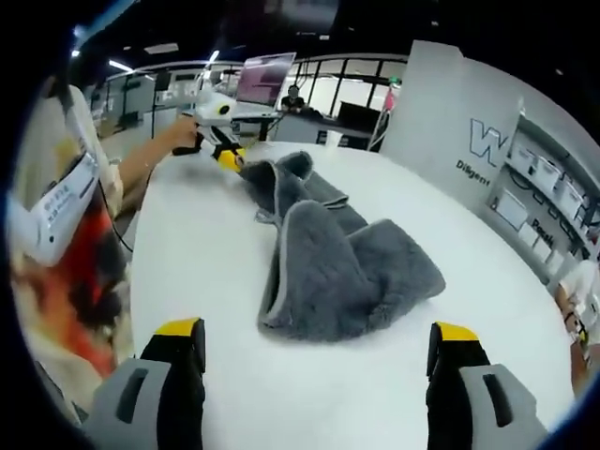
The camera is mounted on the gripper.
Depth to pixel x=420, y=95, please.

about 191.7 cm

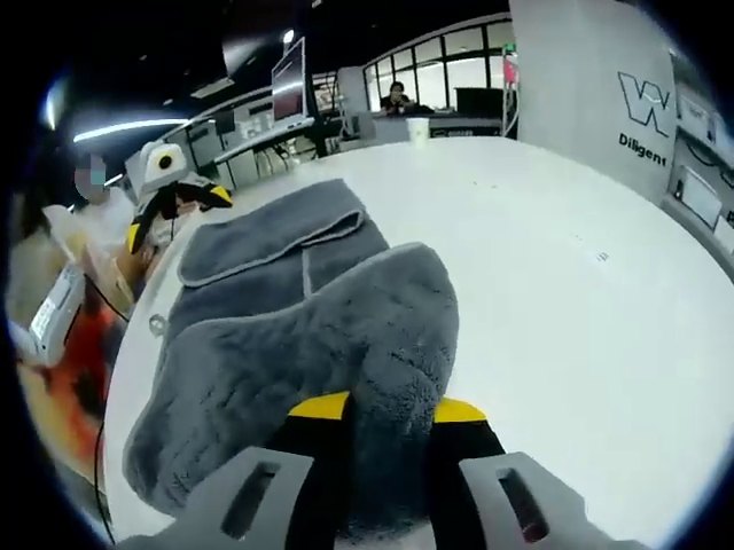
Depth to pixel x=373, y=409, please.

about 9.0 cm

